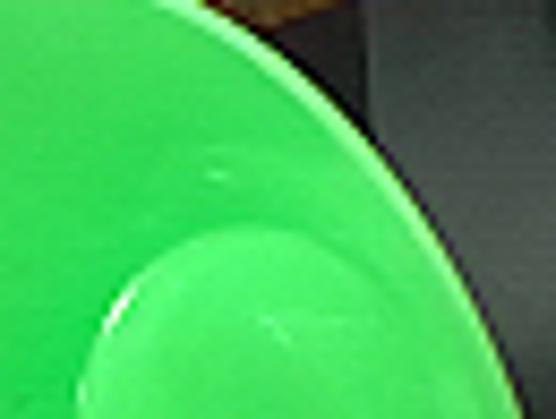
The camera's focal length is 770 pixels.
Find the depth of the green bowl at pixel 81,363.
7.6 inches

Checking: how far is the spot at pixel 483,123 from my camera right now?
18.9 inches

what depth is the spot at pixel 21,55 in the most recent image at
6.6 inches

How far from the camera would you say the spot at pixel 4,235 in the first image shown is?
7.2 inches

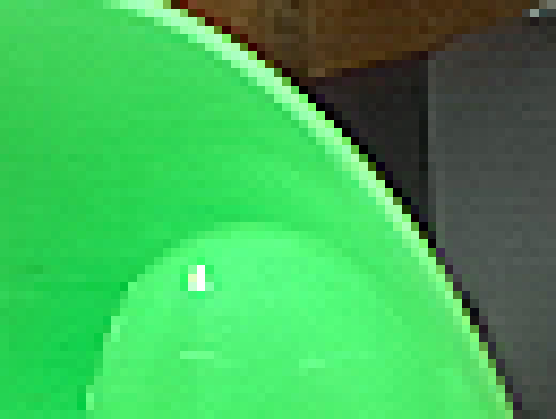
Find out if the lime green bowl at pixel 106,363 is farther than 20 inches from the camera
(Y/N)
N

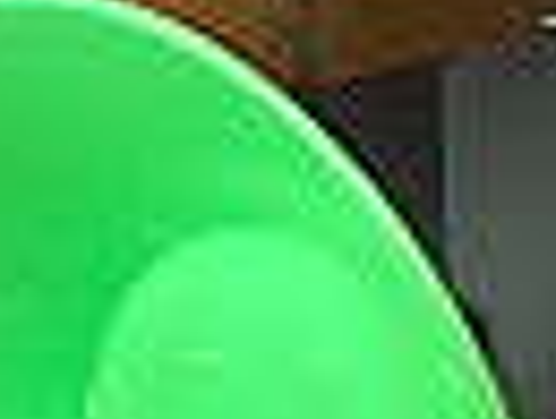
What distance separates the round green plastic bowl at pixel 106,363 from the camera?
7.7 inches

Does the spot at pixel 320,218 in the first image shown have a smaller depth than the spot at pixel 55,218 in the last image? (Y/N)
Y

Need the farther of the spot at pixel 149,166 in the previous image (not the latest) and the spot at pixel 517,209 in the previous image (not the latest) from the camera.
the spot at pixel 517,209 in the previous image (not the latest)

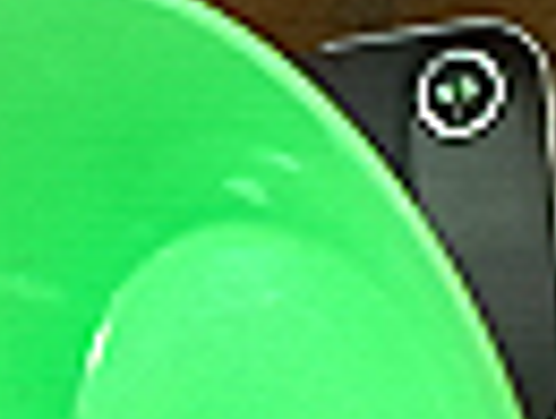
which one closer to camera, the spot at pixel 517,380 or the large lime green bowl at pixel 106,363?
the large lime green bowl at pixel 106,363

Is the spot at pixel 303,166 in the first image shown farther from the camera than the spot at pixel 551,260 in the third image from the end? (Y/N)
N

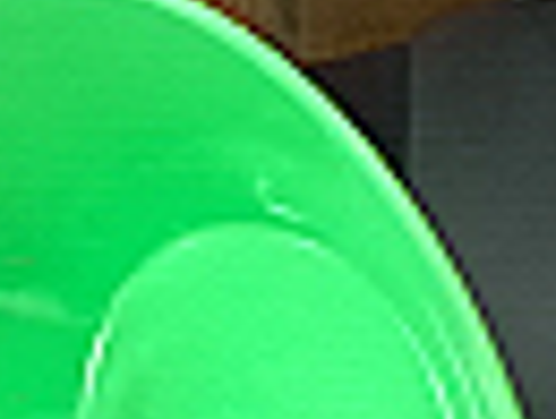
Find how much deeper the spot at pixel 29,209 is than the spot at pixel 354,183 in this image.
2.4 inches

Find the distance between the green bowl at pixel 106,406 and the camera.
7.6 inches

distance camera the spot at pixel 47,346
7.8 inches

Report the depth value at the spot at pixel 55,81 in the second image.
6.3 inches

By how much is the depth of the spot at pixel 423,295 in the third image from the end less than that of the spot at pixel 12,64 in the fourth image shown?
2.0 inches

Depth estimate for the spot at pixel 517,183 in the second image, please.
18.4 inches

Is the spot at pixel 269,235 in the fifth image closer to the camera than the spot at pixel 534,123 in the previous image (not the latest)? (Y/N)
Y

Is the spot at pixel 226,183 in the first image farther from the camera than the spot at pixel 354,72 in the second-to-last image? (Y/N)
N

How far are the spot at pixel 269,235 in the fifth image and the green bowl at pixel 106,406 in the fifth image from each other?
2.4 inches

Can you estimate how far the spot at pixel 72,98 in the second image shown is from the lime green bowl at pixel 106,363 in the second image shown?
2.6 inches

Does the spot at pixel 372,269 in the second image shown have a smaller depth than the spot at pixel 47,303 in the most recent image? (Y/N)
Y

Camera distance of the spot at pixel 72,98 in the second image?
6.4 inches

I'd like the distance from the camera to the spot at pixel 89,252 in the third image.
7.5 inches

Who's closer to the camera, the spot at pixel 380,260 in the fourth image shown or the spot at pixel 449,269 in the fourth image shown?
the spot at pixel 449,269 in the fourth image shown

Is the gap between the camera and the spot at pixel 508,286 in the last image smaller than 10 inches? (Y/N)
N

